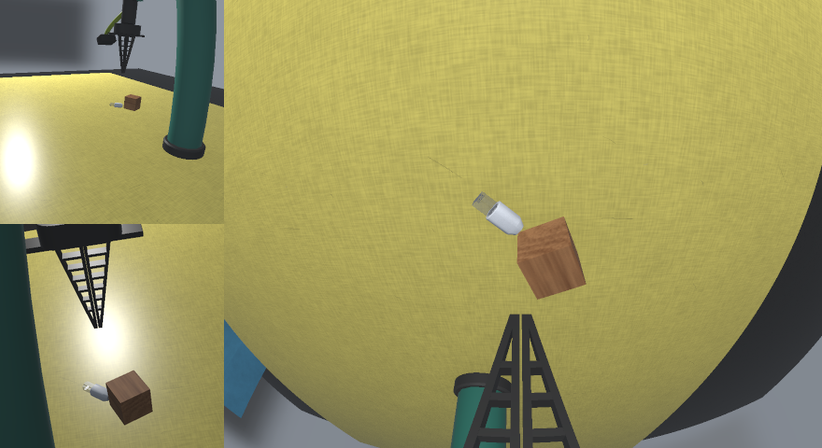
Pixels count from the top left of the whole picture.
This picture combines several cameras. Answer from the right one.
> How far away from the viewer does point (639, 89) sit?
168 mm
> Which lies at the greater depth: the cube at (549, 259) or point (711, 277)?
point (711, 277)
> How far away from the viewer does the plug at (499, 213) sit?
204 mm
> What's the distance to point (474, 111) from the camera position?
178 mm
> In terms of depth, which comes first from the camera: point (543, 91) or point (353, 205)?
point (543, 91)
